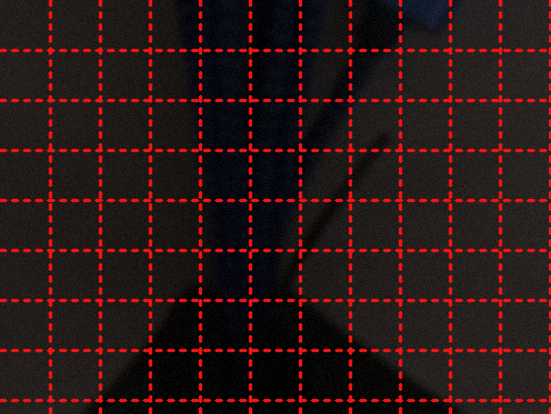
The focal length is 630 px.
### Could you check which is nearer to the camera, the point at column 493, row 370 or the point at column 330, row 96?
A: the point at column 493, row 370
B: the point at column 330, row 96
B

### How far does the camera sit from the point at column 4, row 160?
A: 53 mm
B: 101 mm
B

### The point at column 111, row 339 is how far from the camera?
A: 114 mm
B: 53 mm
A

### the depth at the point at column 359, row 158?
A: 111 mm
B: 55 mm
A

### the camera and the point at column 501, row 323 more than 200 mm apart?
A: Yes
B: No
B

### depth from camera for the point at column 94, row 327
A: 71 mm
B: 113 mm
B

